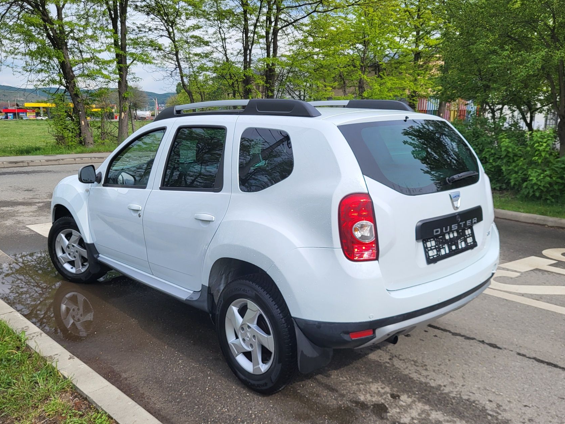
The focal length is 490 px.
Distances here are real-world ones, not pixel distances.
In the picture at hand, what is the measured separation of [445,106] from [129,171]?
26.8 metres

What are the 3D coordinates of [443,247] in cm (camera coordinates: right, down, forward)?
(101, 22, 309)

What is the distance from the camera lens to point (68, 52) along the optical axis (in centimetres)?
2191

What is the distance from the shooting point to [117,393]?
9.76 ft

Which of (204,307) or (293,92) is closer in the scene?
(204,307)

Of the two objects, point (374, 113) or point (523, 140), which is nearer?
point (374, 113)

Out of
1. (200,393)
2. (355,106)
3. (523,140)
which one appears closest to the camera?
(200,393)

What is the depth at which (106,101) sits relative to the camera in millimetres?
24198

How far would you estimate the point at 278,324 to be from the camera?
2.84 metres

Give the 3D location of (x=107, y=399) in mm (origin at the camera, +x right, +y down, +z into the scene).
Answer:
(-1061, 1139, 2901)

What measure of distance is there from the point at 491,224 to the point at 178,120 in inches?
101

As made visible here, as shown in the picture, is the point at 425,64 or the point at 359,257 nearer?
the point at 359,257

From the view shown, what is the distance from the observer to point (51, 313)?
177 inches

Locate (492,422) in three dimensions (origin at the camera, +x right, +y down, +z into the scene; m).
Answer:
(1.24, 1.24, 2.88)

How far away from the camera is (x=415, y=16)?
23.0 metres

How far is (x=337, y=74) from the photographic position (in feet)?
67.6

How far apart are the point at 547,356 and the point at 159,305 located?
3.37 metres

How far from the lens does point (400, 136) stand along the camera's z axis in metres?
3.20

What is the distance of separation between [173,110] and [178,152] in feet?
1.62

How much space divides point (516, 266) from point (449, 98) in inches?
334

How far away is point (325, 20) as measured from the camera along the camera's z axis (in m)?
19.3

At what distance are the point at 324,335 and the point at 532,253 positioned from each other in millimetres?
4992

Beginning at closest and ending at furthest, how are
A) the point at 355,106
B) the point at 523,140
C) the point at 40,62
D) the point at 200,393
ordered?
the point at 200,393 → the point at 355,106 → the point at 523,140 → the point at 40,62
